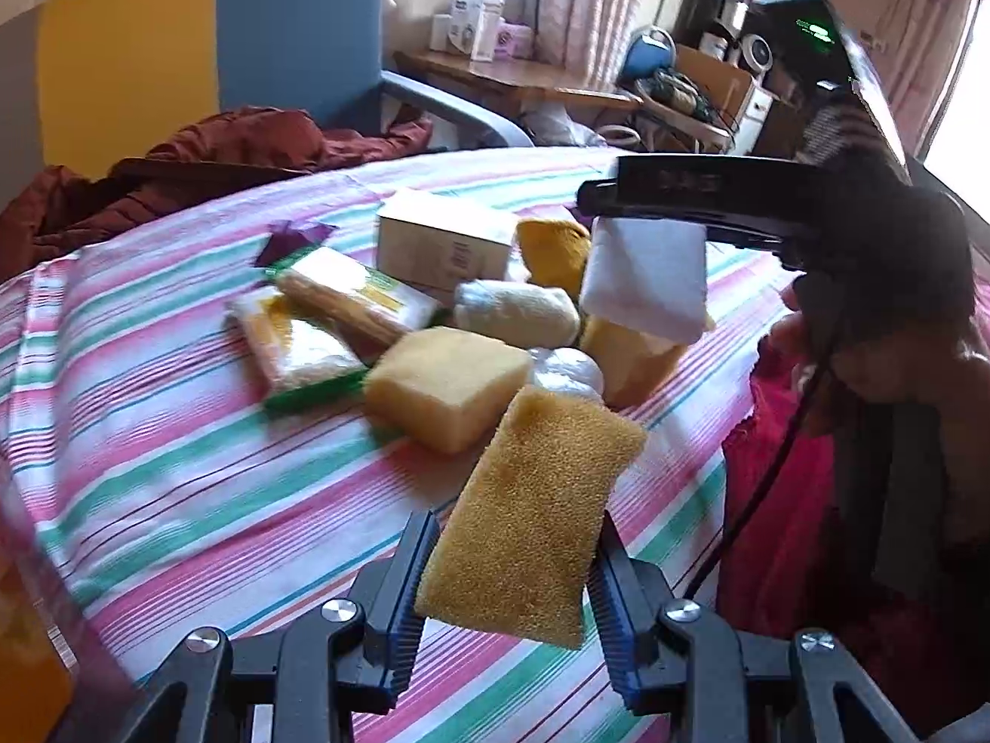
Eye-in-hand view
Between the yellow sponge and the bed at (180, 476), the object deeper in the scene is the bed.
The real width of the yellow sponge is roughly 0.03 m.
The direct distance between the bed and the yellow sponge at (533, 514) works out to 0.19 m.
